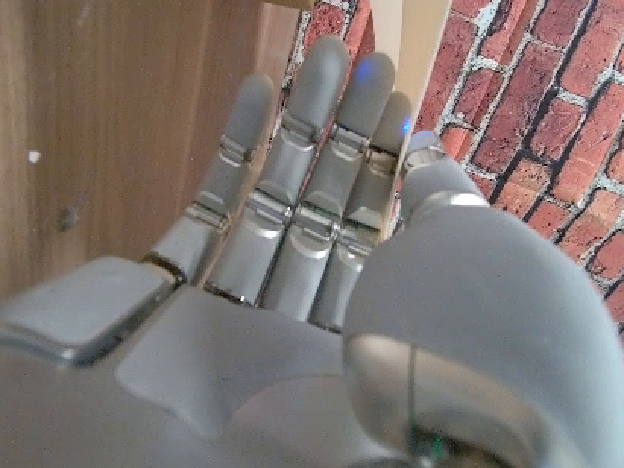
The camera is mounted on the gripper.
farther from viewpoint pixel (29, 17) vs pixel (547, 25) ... pixel (547, 25)
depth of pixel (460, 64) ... 0.555 m
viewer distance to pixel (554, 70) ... 0.544 m
